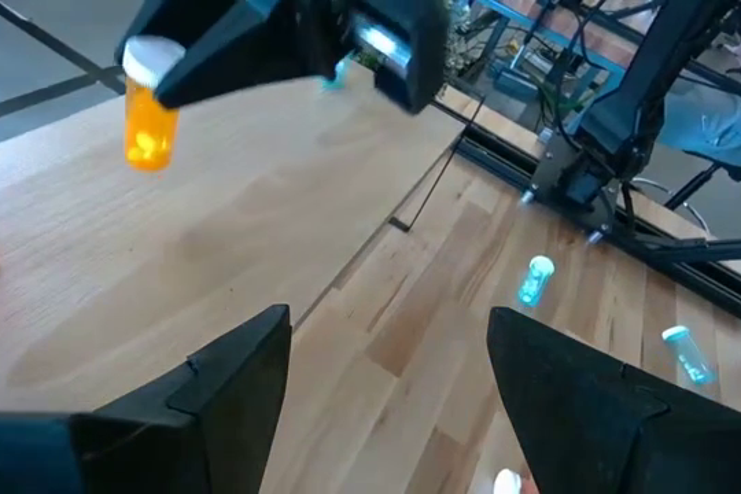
**Question:** Need depth of the orange bottle at column 150, row 131 from the camera. Use metres. No need to be exact.
**Answer:** 0.20

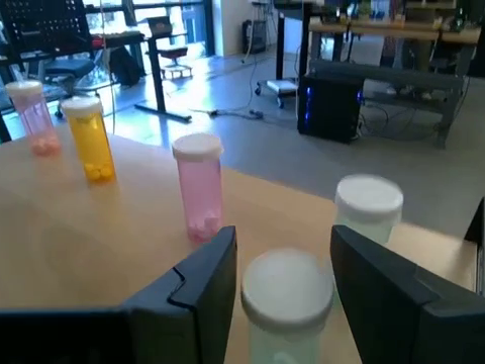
**Question:** Need depth of the white cap at column 285, row 288 from the camera. Use metres. No need to be exact.
**Answer:** 0.09

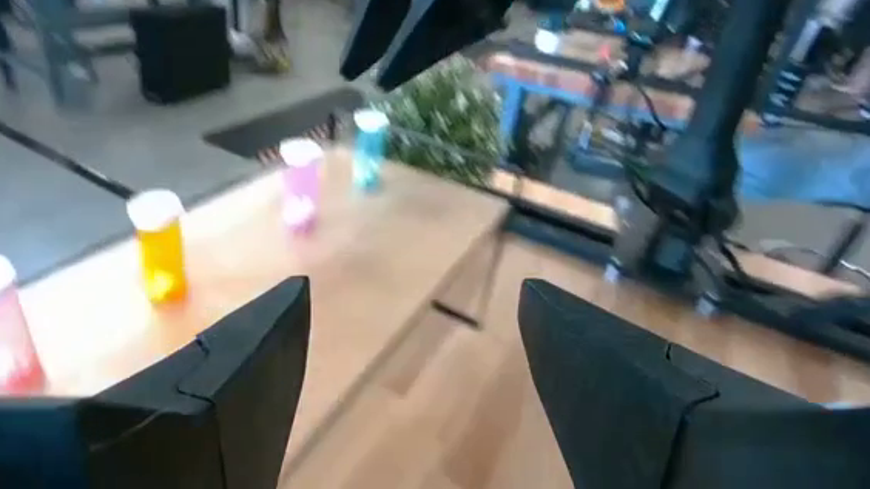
**Question:** Need depth of the teal bottle at column 370, row 142 from the camera. Use metres. No need to be exact.
**Answer:** 0.43

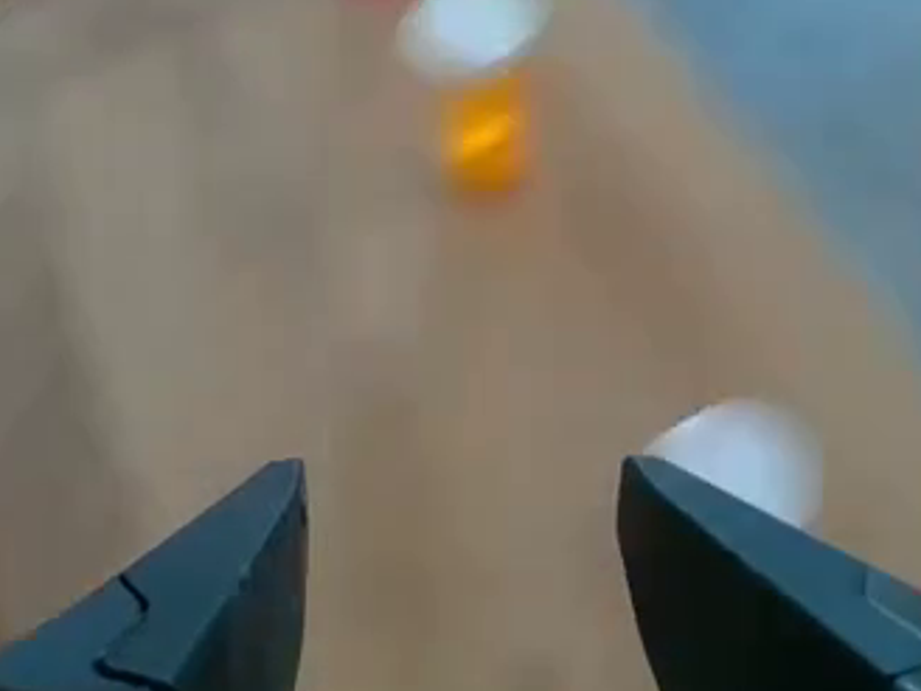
**Question:** Need depth of the white-capped bottle at column 739, row 462 from the camera. Use metres. No need to be exact.
**Answer:** 0.16

